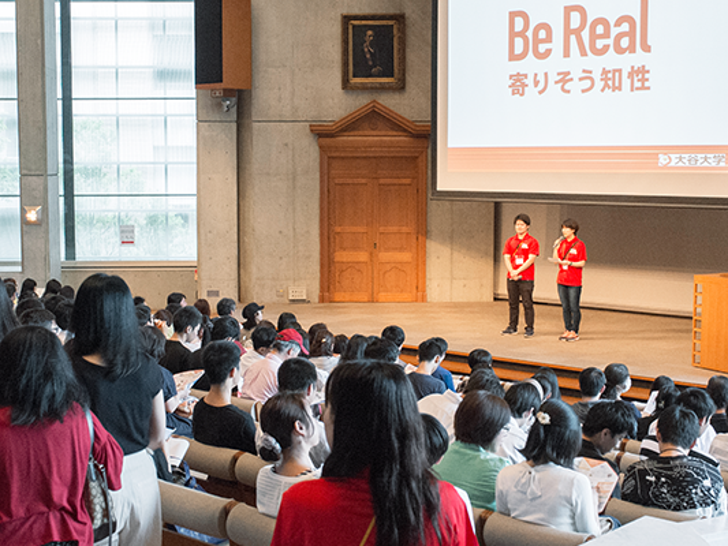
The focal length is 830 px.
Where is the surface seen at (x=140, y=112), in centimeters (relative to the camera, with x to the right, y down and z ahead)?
(-340, -243, 1258)

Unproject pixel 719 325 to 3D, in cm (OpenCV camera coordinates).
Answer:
(313, 46, 726)

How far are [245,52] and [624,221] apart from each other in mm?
5480

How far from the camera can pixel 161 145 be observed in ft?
41.4

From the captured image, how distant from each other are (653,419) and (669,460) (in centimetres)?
157

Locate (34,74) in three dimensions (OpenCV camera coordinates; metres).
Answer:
(-4.61, -2.78, 11.63)

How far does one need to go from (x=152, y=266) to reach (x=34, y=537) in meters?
10.8

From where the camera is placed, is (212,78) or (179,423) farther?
(212,78)

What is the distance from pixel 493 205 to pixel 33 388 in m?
9.98

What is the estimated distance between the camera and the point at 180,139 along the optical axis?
12625 mm

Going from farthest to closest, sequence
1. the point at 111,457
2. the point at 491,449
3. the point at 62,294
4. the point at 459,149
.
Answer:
the point at 459,149 > the point at 62,294 > the point at 491,449 > the point at 111,457

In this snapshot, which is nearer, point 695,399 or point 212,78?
point 695,399

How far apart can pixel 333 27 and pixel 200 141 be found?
94.4 inches

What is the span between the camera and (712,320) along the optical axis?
7.32 meters

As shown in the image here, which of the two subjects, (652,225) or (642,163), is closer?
(642,163)

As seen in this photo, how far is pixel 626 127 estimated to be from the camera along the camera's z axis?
27.2 ft

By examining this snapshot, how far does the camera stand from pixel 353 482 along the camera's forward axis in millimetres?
1443

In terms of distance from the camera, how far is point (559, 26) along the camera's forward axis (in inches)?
341

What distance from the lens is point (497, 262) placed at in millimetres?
11676

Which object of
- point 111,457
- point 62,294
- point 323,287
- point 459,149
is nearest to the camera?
point 111,457

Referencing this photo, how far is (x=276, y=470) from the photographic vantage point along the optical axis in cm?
270

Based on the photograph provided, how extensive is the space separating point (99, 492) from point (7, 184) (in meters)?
11.5

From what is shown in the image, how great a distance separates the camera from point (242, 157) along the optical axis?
11.6 metres
